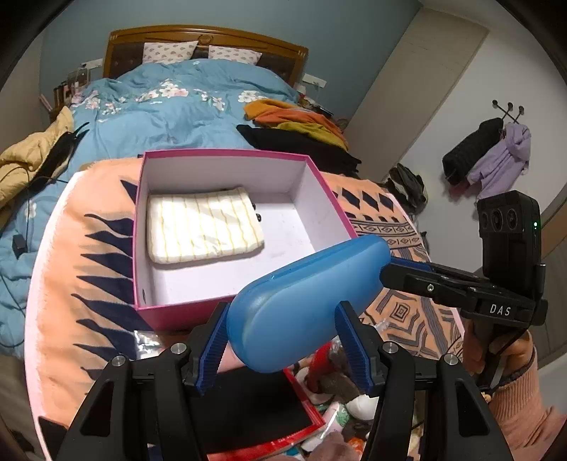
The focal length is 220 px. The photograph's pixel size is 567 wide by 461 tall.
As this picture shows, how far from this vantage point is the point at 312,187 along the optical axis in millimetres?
390

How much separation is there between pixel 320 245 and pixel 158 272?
0.272 m

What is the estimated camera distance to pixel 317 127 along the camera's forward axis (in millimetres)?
874

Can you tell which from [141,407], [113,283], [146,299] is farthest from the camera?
[113,283]

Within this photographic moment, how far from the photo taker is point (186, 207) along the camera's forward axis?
330mm

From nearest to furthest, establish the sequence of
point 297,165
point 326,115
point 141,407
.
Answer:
point 141,407 < point 297,165 < point 326,115

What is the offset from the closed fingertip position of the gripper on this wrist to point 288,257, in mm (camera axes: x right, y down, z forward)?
(6, -21, 244)

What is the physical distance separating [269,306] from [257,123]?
37.01 inches

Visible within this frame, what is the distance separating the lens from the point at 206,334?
84mm

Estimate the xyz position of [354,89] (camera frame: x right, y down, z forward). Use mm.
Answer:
(746, -1730, 1794)

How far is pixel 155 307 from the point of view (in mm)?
163

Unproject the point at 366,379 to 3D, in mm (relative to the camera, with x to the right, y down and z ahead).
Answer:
(29, 45, 63)

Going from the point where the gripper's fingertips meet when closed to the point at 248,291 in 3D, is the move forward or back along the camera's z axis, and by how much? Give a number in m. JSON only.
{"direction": "back", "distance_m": 0.029}

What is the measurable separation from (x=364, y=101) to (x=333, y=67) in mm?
547

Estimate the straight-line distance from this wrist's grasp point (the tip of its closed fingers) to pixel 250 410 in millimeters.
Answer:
141

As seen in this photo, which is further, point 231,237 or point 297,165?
point 297,165

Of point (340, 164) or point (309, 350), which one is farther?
point (340, 164)

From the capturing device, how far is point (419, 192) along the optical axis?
1.351 m

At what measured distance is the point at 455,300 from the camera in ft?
0.352

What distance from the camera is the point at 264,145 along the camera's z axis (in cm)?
75.2

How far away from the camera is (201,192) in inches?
14.53

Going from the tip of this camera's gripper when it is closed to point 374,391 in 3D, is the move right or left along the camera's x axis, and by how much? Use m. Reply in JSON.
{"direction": "right", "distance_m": 0.031}

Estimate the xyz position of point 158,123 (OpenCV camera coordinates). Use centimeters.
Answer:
(-43.7, -43.9, 57.2)

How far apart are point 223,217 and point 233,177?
0.082 meters

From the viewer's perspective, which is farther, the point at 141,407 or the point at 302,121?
the point at 302,121

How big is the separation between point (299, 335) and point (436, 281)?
0.100 metres

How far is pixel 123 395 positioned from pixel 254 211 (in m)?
0.360
